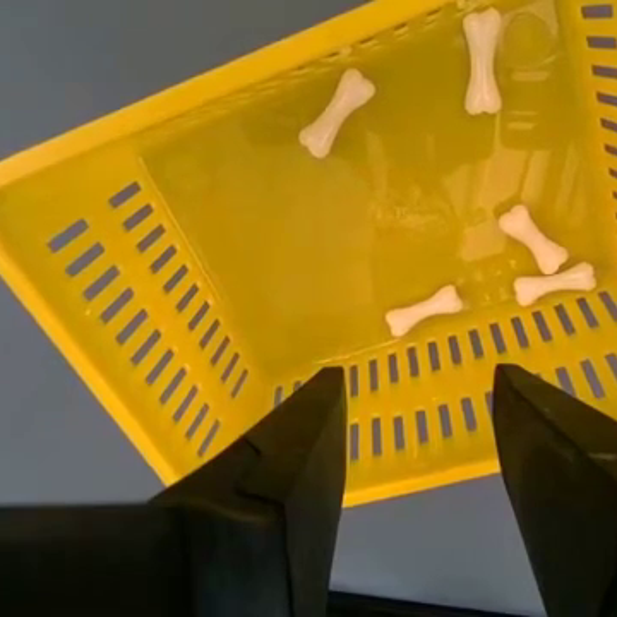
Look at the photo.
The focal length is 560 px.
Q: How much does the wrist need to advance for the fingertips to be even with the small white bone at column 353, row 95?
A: Looks like 2.5 inches.
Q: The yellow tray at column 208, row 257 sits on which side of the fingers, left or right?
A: Left, judging by the image.
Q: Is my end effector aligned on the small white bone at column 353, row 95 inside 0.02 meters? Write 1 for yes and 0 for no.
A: 0
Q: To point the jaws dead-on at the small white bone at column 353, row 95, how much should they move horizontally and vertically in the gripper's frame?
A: Move the gripper 0.6 inches left and 2.2 inches up.
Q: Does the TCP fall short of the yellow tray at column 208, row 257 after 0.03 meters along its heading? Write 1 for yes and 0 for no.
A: 1
